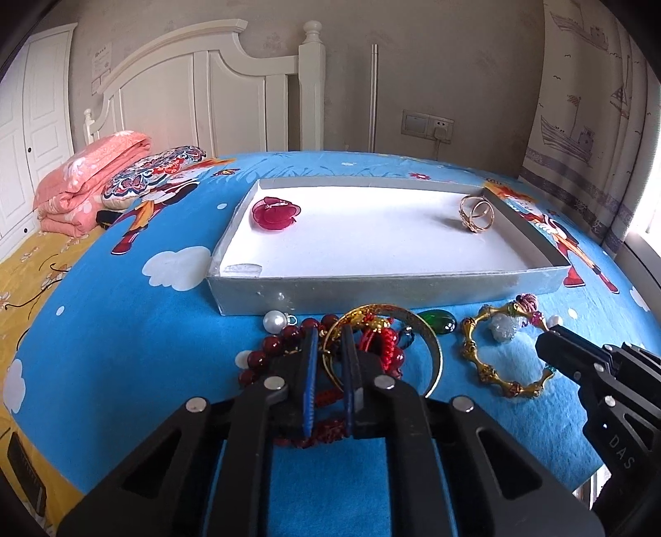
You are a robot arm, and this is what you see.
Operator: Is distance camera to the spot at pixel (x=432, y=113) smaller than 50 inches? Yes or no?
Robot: yes
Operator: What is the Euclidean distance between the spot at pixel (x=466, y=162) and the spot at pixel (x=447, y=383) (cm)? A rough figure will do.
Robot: 86 centimetres
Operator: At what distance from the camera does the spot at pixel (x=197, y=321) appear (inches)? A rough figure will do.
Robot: 6 inches
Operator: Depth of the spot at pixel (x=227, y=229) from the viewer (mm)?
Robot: 174 millimetres
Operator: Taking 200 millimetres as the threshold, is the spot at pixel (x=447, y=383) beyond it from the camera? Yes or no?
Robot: no
